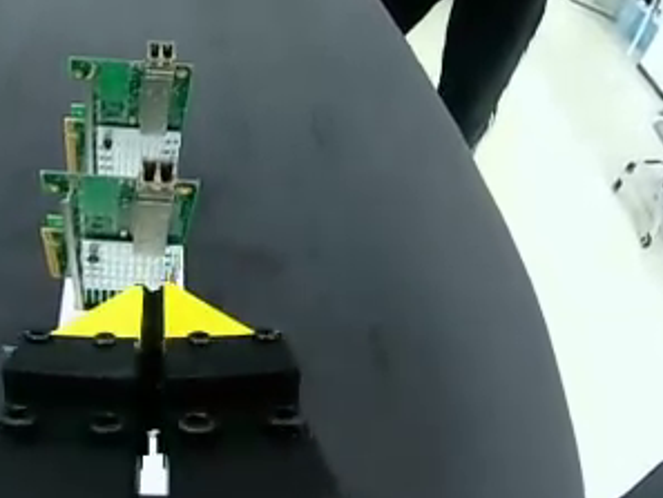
Q: distance between the spot at pixel (353, 304) and the spot at pixel (224, 63)? Answer in centimeters. Tell me briefly. Answer: approx 27.5 cm
Distance of the spot at pixel (65, 249) relative to the spot at pixel (496, 242)? Answer in centimeters. Tell me briefly. Answer: roughly 36.5 cm
Can you tell how far the spot at pixel (498, 333) is from the camera? Answer in centimeters. Tell me briefly. Answer: Maybe 37.8 cm.
What depth would a depth sensor at the camera report for the spot at pixel (496, 242)? Answer in centimeters. Tell me briefly. Answer: Approximately 43.1 cm.
For the log: distance between the spot at pixel (318, 106) and the spot at pixel (498, 333)? Answer in centimeters. Tell me briefly. Answer: approx 27.4 cm
